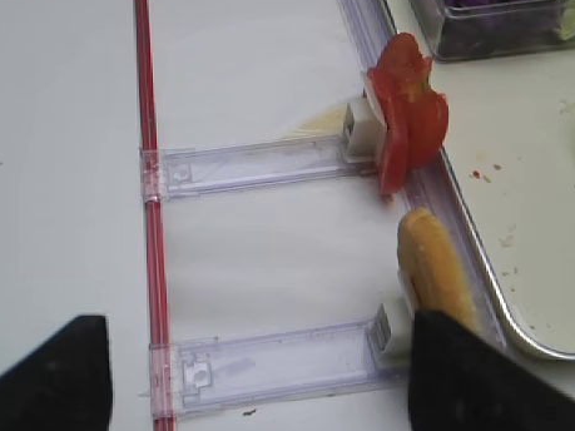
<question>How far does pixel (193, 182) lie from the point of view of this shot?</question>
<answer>393 millimetres or so.</answer>
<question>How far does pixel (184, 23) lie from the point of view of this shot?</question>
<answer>476 millimetres or so.</answer>
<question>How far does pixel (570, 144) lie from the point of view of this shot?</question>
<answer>413 millimetres or so.</answer>
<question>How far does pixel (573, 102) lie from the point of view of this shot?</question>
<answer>433 millimetres or so.</answer>
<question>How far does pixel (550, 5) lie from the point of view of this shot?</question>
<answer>420 millimetres or so.</answer>
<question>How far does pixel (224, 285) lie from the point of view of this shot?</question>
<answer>356 millimetres or so.</answer>
